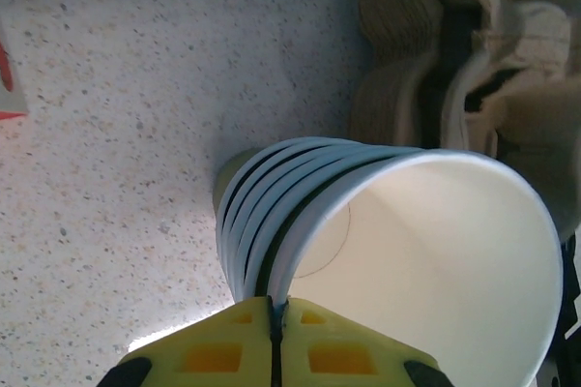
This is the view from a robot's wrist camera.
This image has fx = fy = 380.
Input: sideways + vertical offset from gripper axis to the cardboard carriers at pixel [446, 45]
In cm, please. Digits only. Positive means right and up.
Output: (8.4, 4.8)
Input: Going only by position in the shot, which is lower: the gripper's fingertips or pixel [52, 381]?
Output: pixel [52, 381]
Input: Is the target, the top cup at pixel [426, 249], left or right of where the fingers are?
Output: right
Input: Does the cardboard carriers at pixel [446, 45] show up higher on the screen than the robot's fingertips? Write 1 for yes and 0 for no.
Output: 1
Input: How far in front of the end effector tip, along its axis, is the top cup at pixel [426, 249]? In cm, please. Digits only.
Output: 5.3
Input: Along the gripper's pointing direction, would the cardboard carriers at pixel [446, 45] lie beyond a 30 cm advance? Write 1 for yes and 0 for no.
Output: 0
